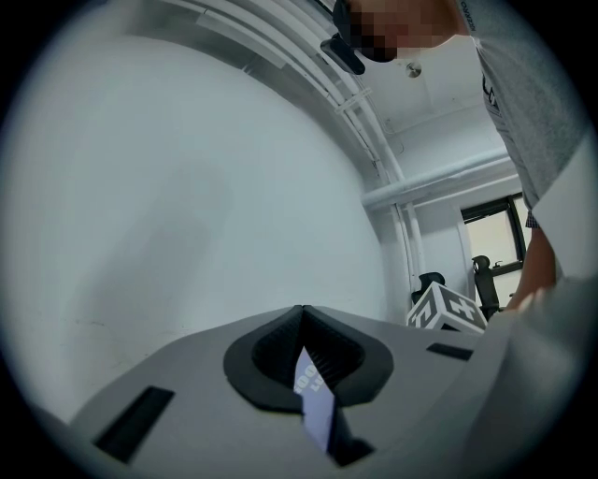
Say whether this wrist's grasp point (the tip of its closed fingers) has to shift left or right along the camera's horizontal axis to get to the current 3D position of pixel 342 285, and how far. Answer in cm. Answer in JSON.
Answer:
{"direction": "right", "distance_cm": 23.8}

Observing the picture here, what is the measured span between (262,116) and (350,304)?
1209 mm

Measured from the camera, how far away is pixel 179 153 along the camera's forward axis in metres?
0.316

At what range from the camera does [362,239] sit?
111.5 centimetres

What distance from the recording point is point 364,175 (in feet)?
5.307

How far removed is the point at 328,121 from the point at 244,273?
172.3 cm

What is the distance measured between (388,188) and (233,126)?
1.406 m

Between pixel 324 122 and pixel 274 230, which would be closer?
pixel 274 230

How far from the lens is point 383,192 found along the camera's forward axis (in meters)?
1.272

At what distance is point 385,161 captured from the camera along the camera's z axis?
52.94 inches

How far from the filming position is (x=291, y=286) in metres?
0.507

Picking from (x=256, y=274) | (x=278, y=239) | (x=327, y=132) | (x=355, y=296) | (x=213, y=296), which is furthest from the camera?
(x=327, y=132)

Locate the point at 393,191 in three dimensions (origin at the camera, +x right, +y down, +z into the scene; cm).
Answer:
(93.5, -44.3, 121.4)

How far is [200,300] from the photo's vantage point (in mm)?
287

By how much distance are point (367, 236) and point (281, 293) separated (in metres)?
1.050

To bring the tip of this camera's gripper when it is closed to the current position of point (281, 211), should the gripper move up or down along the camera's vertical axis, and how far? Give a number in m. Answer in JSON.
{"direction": "up", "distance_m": 0.152}

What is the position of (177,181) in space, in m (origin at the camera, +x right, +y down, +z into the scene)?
(-0.337, -0.149, 0.303)

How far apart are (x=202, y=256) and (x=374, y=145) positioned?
76.05 inches

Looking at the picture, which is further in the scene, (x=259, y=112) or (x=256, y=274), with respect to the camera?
(x=259, y=112)

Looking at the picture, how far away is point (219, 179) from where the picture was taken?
40.0 centimetres

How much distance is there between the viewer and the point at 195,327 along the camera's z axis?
0.845 feet

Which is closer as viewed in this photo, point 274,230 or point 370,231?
point 274,230

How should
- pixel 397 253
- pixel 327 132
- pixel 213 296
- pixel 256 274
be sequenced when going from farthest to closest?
pixel 397 253
pixel 327 132
pixel 256 274
pixel 213 296

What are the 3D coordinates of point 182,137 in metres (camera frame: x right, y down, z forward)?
(-0.382, -0.321, 0.326)

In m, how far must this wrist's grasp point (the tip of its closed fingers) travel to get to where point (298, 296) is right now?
0.449

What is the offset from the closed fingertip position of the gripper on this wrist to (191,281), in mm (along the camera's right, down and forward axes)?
(-270, 56, 175)

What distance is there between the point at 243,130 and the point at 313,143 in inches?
22.52
